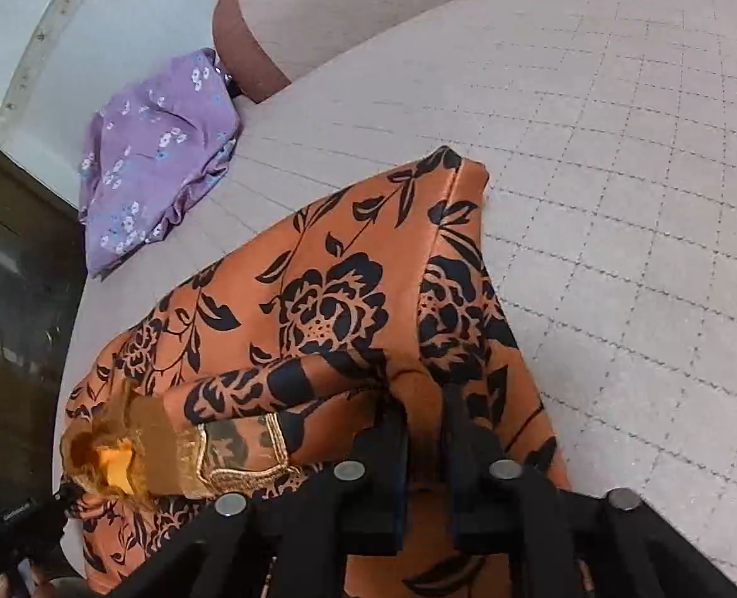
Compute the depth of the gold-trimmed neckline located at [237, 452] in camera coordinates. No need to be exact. 15 centimeters
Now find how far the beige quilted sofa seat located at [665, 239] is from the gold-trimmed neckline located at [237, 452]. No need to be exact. 23 centimeters
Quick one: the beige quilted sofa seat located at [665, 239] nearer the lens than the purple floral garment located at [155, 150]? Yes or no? yes
